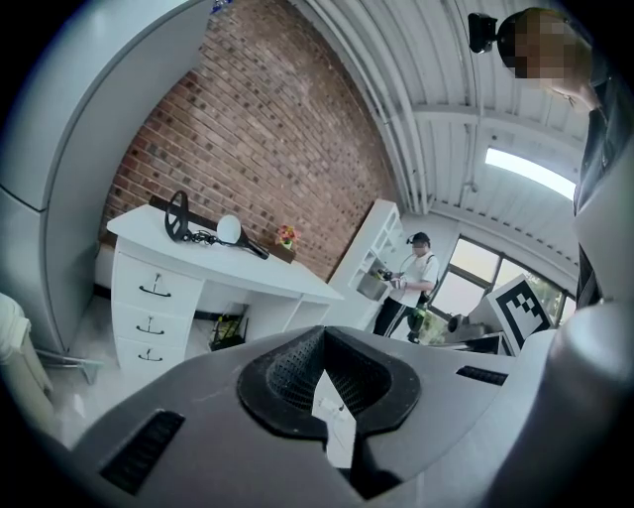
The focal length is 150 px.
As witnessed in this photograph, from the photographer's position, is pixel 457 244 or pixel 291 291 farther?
pixel 457 244

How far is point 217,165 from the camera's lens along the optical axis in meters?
0.72

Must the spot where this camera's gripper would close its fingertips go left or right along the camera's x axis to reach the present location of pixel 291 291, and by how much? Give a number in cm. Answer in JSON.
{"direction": "left", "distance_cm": 14.5}

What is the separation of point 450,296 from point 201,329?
136.58 inches

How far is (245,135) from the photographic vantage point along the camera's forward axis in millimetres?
734

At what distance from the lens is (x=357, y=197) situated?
5.409 ft

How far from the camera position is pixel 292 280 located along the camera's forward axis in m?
0.81

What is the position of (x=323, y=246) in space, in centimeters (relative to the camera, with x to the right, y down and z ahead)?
(3.0, -7.5, 161.8)

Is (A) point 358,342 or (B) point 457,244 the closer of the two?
(A) point 358,342

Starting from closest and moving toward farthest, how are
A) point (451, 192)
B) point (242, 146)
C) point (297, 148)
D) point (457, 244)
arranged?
1. point (242, 146)
2. point (297, 148)
3. point (451, 192)
4. point (457, 244)

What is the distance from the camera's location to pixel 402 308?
1.67 meters

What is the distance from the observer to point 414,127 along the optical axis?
1.11 meters

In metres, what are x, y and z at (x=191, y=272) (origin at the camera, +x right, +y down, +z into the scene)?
(-0.426, 0.063, 0.405)

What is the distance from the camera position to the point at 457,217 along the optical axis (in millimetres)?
2114

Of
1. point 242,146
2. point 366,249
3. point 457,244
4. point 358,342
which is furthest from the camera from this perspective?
point 457,244

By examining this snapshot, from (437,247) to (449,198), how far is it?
3.002 ft

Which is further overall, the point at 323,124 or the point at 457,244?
the point at 457,244

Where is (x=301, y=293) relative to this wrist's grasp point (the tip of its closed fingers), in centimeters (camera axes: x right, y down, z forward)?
(-10.9, 15.7, 66.5)

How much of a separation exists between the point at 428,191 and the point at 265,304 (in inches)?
123.60

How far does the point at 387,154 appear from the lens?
67.09 inches

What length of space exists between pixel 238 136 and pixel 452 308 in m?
3.59

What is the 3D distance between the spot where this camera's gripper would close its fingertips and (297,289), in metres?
0.64

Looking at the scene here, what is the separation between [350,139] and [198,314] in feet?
6.60

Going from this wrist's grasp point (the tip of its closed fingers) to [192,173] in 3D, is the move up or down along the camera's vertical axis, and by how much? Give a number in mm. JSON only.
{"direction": "up", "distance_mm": 514}

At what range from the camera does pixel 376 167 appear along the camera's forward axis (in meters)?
1.66

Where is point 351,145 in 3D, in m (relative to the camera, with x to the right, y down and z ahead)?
(0.301, -1.069, 1.283)

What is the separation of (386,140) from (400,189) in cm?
96.7
